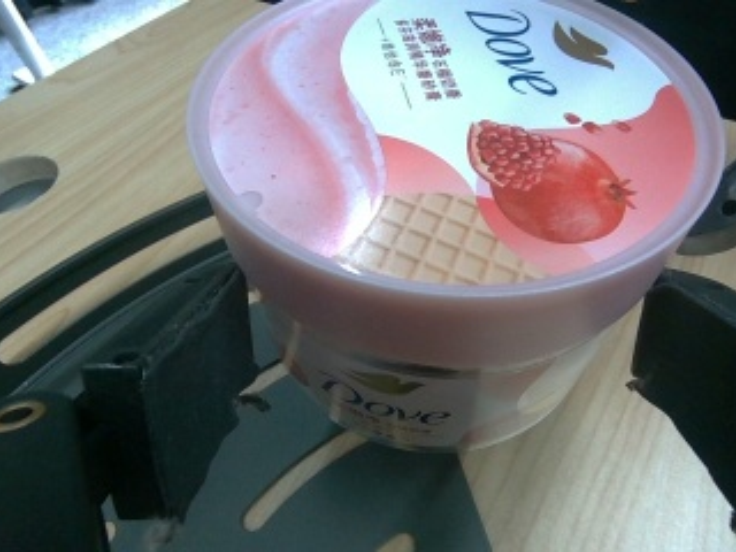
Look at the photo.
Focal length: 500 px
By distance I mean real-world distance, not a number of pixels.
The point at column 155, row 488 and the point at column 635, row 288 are 7.3 cm apart.
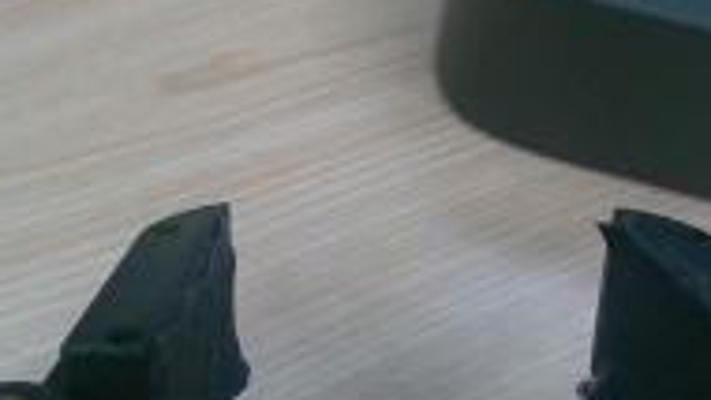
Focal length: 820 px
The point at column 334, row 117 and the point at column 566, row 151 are 4.8 cm apart.
